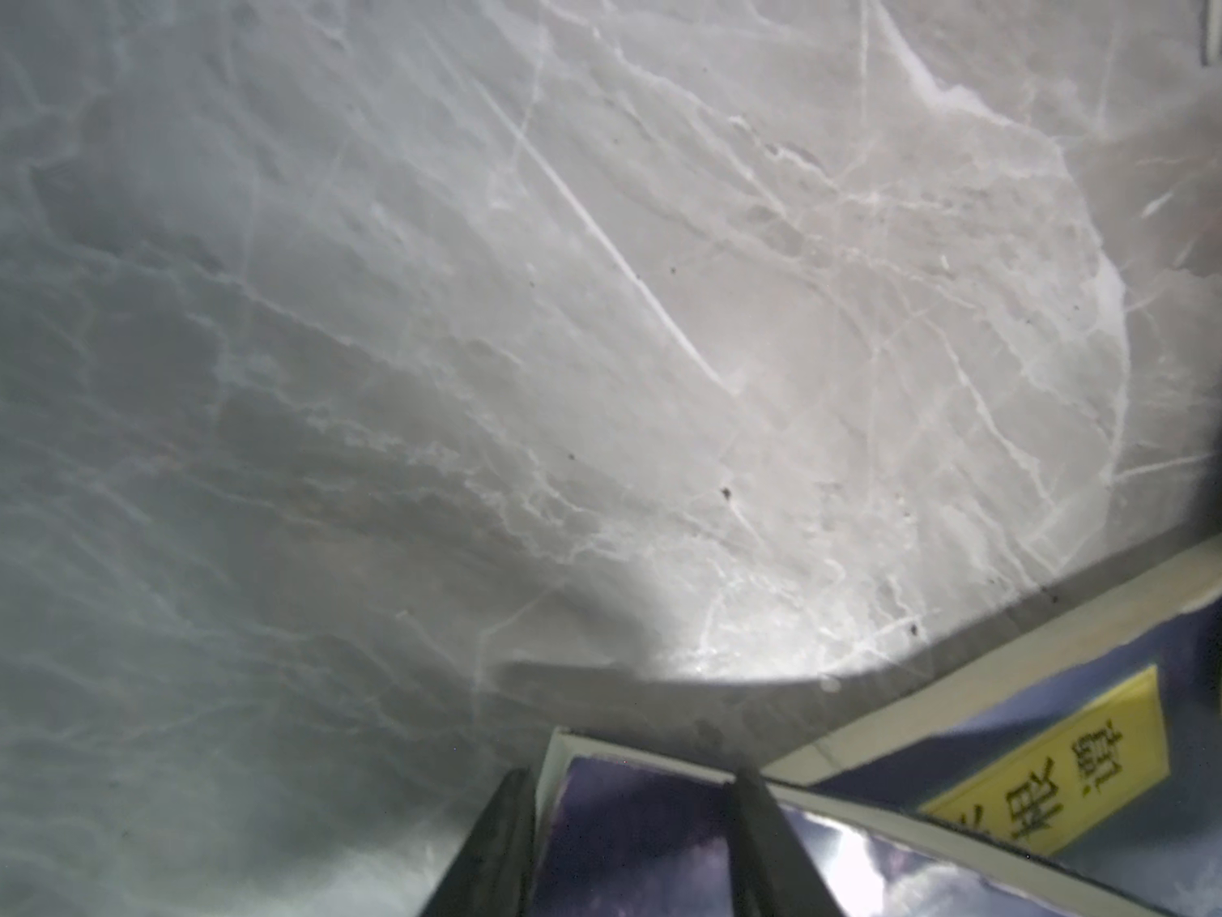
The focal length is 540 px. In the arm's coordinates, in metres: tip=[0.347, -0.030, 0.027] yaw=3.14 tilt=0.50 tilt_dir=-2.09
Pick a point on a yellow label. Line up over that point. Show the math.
Yellow label: pixel (1075, 774)
Spot straight below the gripper: (632, 807)
Gap right in the picture ≈ 0.113 m
Gap up in the picture ≈ -0.014 m, ignoring height (the point only appears above the landing spot because of the viewpoint)
Picture right, in the arm's axes = (cos(yaw), sin(yaw)) = (cos(3.14), sin(3.14)) = (-1.000, 0.002)
Picture up, in the arm's axes = (-sin(yaw), cos(yaw)) = (-0.002, -1.000)
Move = gap right · picture right + gap up · picture up = 0.113 · (-1.000, 0.002) + (-0.014) · (-0.002, -1.000) = (-0.113, 0.014) m
New position = tip + move = (0.347, -0.030) + (-0.113, 0.014) = (0.234, -0.016) m
Length of the move = √((-0.113)² + 0.014²) = 0.114 m
Lined up before moving (within 0.02 m)? 0.114 ≥ 0.02, so no
